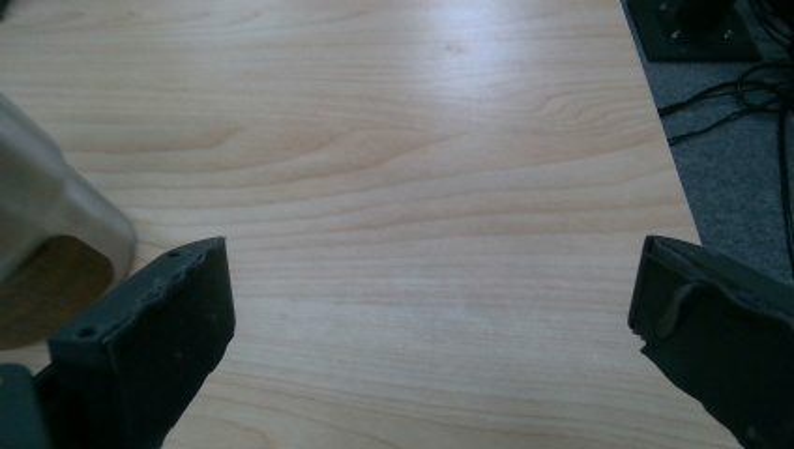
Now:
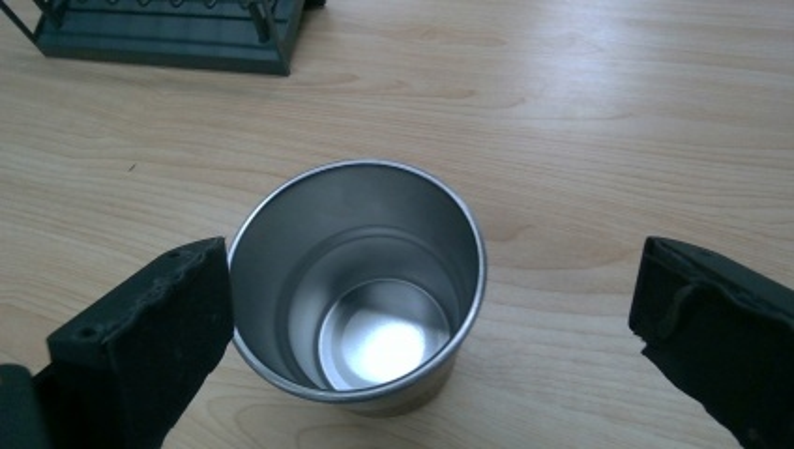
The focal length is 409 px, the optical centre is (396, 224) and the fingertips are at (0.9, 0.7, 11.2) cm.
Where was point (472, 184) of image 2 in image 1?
[189, 99]
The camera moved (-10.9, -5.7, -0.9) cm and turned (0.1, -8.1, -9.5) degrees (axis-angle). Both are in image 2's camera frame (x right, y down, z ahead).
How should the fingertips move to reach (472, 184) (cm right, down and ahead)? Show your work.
Match in image 1: (189, 99)
Lens distortion: small
With the camera's turn undone = (189, 99) rotated by (-0.1, 8.1, 9.5) degrees = (279, 81)
Disparity in x = 279 − 472 = -193 px
Pixels from centre = 279 − 396 = -117 px
Depth = (focal length × move right − pixels from centre × move ahead) ÷ disparity = (409 × (-10.9) − (-117) × (-0.9)) ÷ (-193) = (-4458.1 − 105.3) ÷ (-193) = -4563.4 ÷ (-193) = 23.6 cm
Right of the camera = (x − centre x) × depth ÷ focal length = (472 − 396) × 23.6 ÷ 409 = 4.4 cm
Down from the camera = (y − centre y) × depth ÷ focal length = (184 − 224) × 23.6 ÷ 409 = -2.3 cm
Offset = (right, down, depth) − fingertips = (4.4, -2.3, 23.6) − (0.9, 0.7, 11.2) = (3.5, -3.0, 12.4) cm
Would the fingertips close on that exact spot? no
